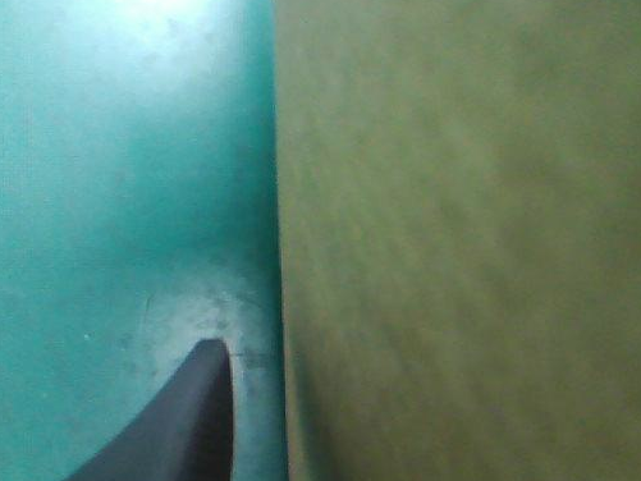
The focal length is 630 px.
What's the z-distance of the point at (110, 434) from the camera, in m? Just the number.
0.170
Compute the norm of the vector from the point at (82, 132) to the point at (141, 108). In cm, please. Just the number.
1.5
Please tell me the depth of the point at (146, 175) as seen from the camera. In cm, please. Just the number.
15.2
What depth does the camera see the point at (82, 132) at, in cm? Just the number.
14.6
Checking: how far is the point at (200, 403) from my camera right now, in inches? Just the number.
3.6
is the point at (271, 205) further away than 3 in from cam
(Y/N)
Y
